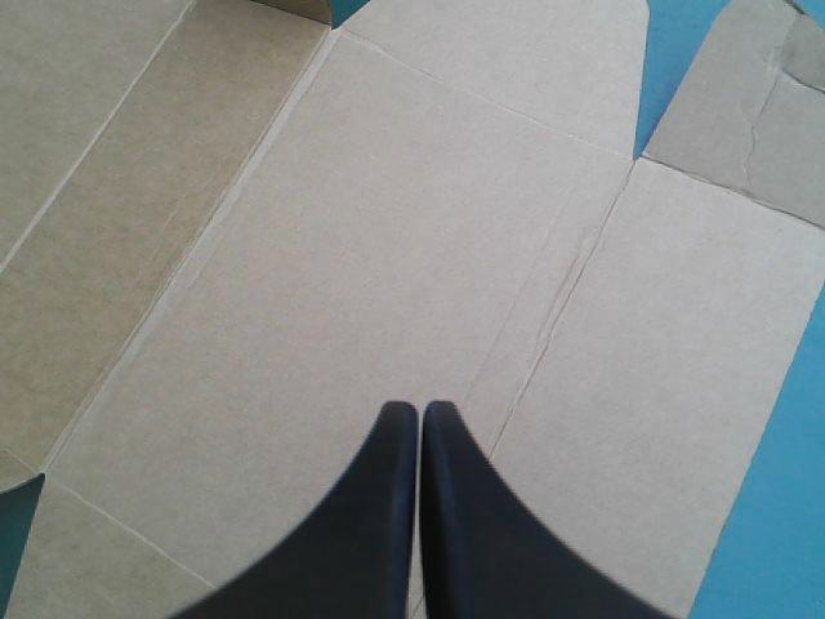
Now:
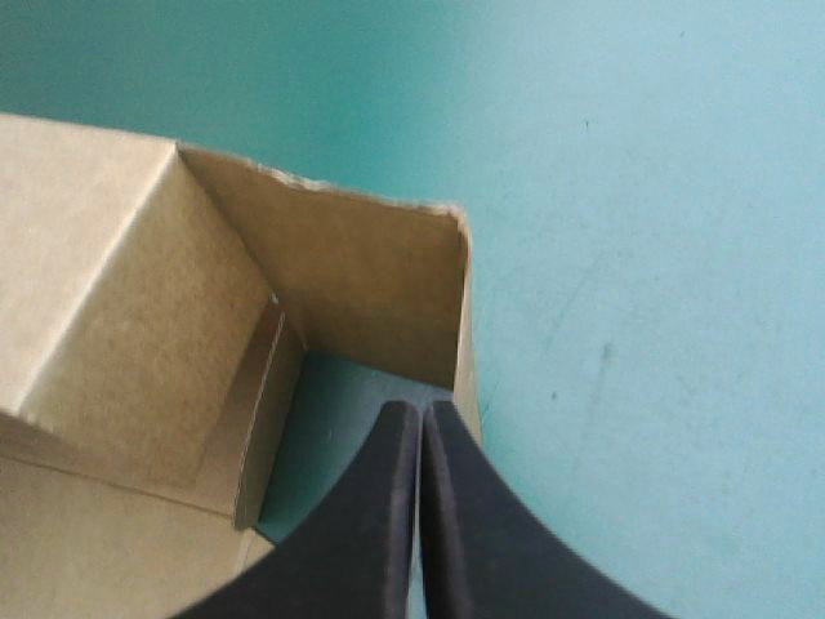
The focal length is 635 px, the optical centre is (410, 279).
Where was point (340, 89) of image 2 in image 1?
out of view
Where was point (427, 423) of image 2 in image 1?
on the gripper
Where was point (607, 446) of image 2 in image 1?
[707, 249]
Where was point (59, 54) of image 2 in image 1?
out of view
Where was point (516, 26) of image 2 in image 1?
out of view
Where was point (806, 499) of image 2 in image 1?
out of view
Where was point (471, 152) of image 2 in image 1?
out of view
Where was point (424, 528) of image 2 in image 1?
on the gripper
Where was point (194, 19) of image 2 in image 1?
out of view
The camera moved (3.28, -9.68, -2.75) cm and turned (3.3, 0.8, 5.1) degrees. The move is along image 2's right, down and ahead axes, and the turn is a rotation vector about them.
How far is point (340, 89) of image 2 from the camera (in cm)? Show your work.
Match in image 1: out of view, so can't triangulate
Depth by eye ≈ 43.8 cm
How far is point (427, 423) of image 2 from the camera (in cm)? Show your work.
Match in image 1: it moves with the camera, so can't triangulate
Depth by eye ≈ 10.8 cm
